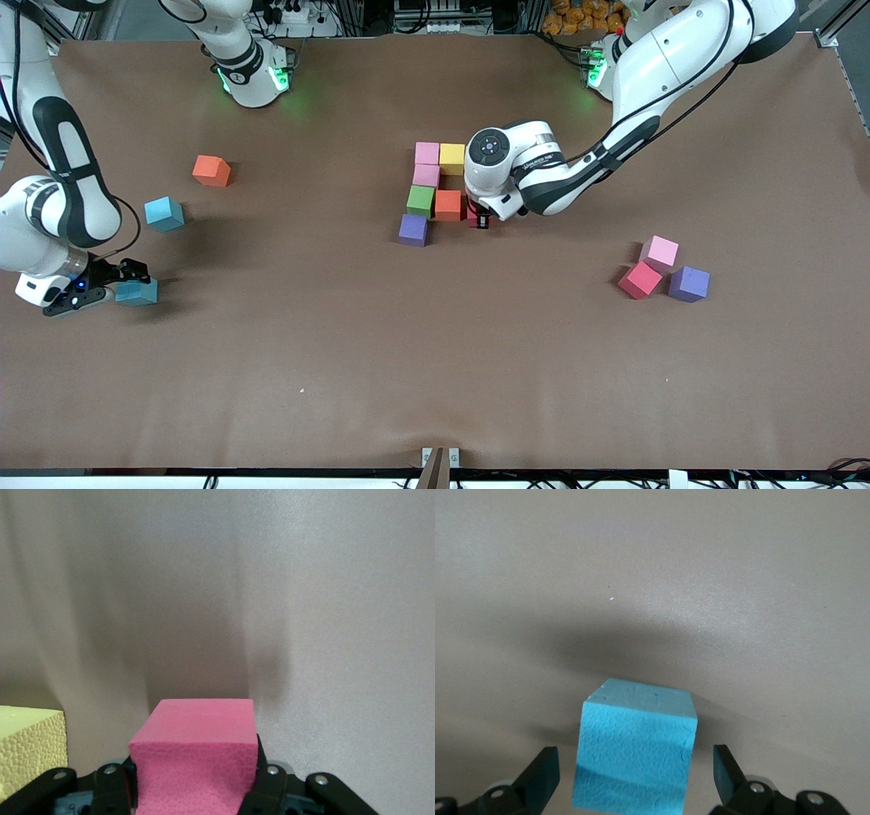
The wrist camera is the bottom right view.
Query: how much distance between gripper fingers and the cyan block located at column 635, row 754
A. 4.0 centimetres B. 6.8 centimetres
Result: A. 4.0 centimetres
